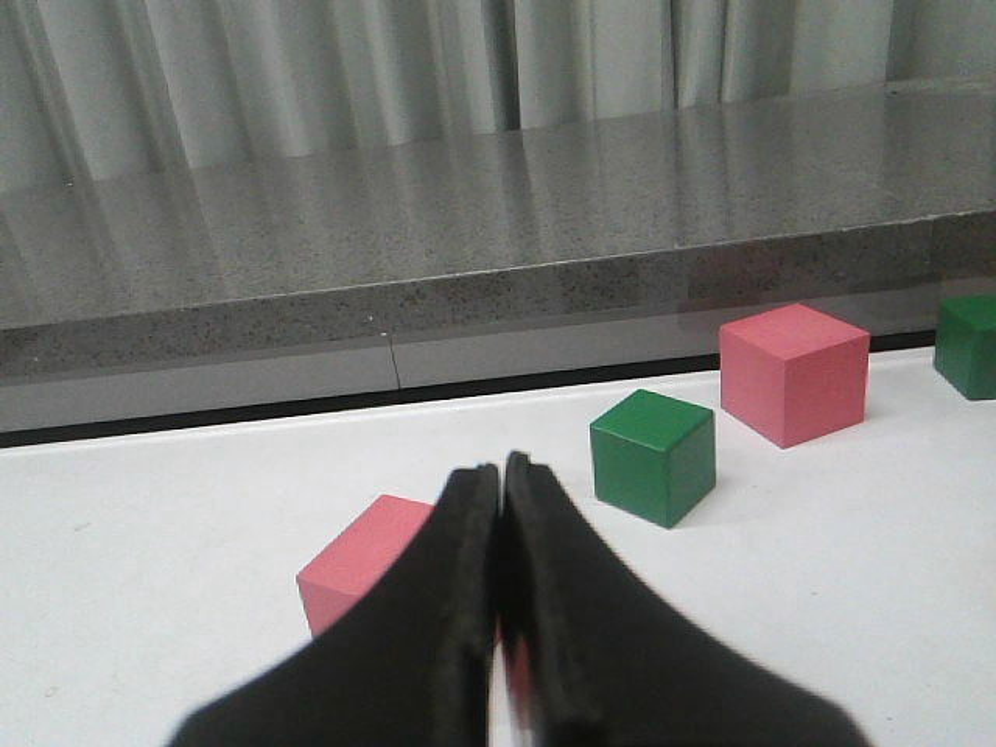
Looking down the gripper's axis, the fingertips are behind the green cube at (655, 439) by 9.8 inches.
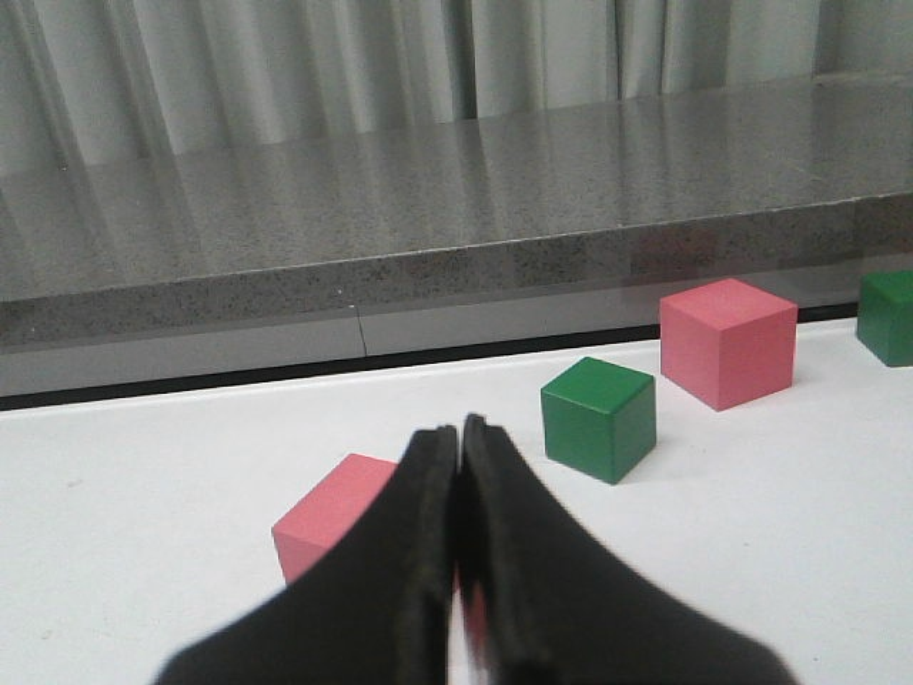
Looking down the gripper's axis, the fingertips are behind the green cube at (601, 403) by 9.8 inches.
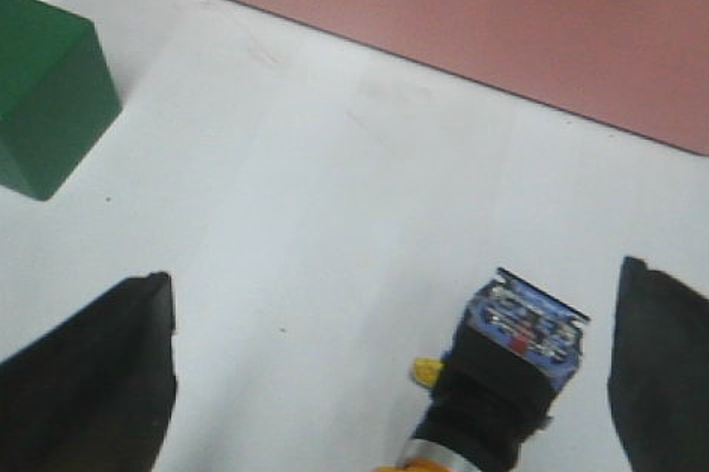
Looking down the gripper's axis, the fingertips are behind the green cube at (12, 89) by 4.7 inches.
